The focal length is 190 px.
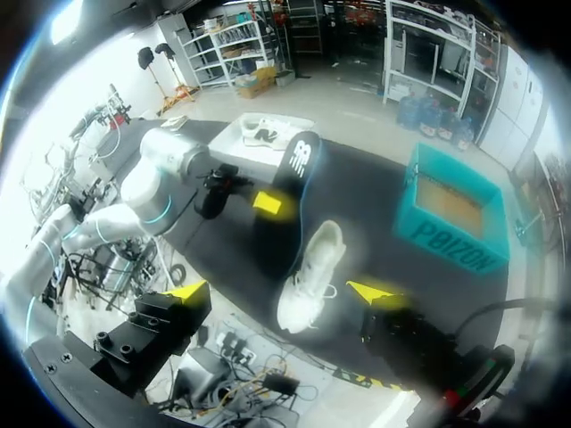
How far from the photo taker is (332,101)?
2298 millimetres

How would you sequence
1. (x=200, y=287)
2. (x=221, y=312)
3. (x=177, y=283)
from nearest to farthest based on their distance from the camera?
(x=200, y=287), (x=221, y=312), (x=177, y=283)

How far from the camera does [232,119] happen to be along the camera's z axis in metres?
2.516

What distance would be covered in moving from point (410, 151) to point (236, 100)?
9.498 feet

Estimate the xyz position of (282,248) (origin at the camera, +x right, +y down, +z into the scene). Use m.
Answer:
(0.005, 0.053, 0.310)

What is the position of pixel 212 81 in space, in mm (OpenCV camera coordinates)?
(-1671, -3368, 3621)

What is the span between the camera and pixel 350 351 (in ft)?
1.171

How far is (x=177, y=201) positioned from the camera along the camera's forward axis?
2.388 ft

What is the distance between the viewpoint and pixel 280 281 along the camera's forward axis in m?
0.490

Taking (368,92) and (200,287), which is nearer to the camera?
(200,287)

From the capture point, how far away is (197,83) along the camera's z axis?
147.79 inches

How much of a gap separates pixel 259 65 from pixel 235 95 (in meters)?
0.767

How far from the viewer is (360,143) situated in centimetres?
177.9

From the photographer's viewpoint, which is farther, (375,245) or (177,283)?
(177,283)

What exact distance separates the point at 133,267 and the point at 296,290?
1.837 meters

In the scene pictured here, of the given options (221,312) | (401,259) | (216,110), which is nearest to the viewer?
(401,259)

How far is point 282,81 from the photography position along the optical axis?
8.995 ft

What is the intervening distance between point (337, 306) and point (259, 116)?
0.779 metres

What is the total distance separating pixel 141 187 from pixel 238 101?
127.65 inches

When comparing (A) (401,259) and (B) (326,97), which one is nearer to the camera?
(A) (401,259)

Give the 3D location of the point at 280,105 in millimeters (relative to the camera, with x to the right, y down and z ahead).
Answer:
(15, -1630, 2445)

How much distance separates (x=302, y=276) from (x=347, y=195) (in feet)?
1.051

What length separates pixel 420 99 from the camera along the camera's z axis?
1.425m
